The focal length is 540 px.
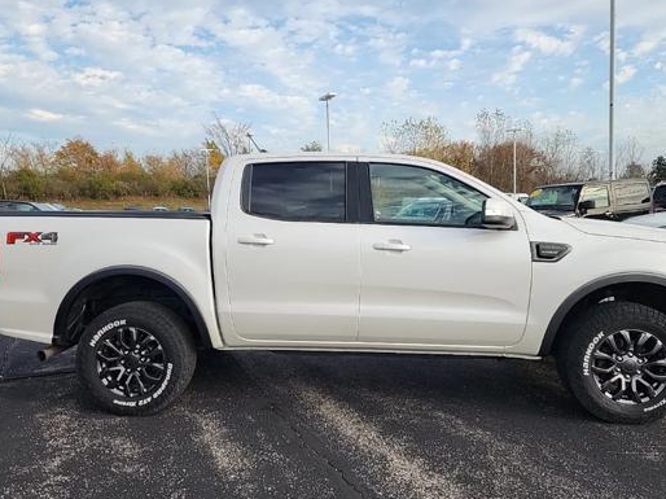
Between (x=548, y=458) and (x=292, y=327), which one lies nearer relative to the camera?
(x=548, y=458)

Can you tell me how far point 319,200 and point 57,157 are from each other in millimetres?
55212

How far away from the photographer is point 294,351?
3.82 m

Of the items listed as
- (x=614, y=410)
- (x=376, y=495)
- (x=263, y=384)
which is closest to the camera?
(x=376, y=495)

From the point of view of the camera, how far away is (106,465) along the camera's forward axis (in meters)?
3.11

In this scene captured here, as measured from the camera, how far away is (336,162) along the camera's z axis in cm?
383

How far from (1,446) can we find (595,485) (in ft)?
11.5

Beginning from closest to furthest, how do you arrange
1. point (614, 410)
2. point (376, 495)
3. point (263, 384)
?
point (376, 495) < point (614, 410) < point (263, 384)

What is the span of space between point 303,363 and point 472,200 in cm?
230

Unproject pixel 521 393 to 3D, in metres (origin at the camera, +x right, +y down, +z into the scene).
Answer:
(1.47, 1.12, 4.20)

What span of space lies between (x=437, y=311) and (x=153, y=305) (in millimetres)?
1974

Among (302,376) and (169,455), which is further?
(302,376)

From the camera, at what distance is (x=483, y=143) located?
3589 centimetres

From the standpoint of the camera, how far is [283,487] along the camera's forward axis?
112 inches

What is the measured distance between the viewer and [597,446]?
3272 millimetres

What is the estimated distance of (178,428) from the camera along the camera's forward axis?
361 cm

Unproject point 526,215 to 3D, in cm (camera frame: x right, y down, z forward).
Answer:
(130, -23, 363)

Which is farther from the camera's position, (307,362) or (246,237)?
(307,362)

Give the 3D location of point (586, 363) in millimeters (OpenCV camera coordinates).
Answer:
(1657, 745, 3511)

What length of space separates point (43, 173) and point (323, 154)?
1920 inches

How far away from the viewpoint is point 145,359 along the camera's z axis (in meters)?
3.75

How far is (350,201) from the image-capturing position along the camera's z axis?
3727 millimetres

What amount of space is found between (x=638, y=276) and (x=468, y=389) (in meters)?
1.53
